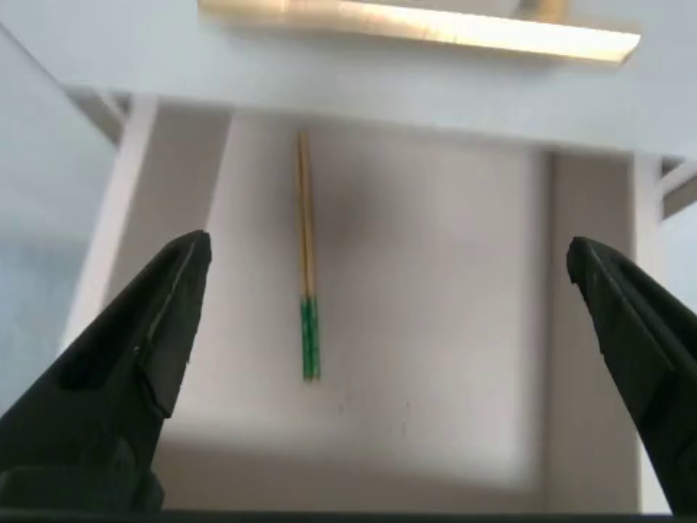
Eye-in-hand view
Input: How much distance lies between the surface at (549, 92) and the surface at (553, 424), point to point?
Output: Approx. 258 millimeters.
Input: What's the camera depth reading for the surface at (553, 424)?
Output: Approx. 370 millimeters.
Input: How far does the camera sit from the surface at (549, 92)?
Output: Approx. 246 millimeters.
